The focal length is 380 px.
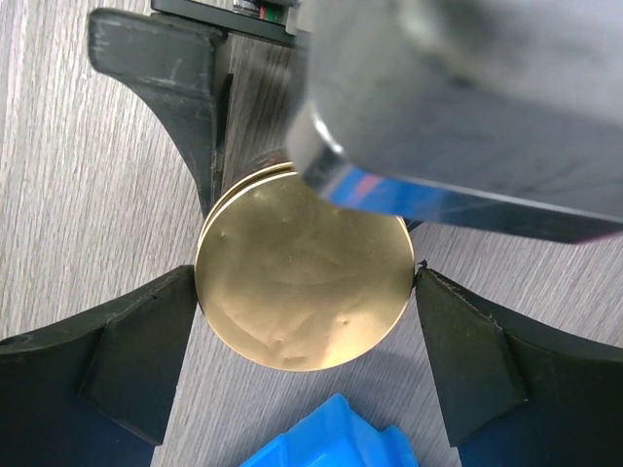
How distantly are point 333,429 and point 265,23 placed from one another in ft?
0.59

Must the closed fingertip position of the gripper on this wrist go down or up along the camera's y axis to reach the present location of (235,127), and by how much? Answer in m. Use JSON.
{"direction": "up", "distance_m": 0.069}

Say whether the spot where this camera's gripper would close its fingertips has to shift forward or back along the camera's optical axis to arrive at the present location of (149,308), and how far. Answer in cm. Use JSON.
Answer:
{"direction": "back", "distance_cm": 4.4}

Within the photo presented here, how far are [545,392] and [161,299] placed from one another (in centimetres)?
9.9

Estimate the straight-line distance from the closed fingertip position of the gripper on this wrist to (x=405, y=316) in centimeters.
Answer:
9.9

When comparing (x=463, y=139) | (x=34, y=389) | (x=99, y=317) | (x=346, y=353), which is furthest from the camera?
(x=346, y=353)

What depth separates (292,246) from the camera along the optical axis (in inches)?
5.31

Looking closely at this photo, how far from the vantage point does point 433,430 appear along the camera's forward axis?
0.25 meters

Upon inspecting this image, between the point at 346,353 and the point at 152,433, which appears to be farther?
the point at 346,353

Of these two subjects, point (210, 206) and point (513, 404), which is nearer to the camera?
point (513, 404)

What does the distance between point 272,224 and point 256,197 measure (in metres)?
0.01

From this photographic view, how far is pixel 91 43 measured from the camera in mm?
67

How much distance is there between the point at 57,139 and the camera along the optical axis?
0.598 feet

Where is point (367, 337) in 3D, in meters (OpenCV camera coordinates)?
(0.021, 0.041, 0.149)

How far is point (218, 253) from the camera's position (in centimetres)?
13.4

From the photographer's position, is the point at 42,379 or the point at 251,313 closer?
the point at 42,379

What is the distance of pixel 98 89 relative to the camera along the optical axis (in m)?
0.18

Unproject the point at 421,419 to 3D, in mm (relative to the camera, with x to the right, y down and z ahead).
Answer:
(71, 122, 248)

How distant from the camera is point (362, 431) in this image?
0.22 m

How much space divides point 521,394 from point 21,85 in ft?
0.74

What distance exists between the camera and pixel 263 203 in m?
0.13

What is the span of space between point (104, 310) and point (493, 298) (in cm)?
20.5

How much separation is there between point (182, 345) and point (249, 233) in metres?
0.05

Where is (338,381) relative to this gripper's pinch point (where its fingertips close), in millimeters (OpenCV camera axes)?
(18, 74, 86)

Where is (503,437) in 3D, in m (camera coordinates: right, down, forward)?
(0.041, 0.044, 0.082)

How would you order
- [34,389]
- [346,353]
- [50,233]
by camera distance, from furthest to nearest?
[50,233] > [346,353] > [34,389]

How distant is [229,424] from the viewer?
0.786 feet
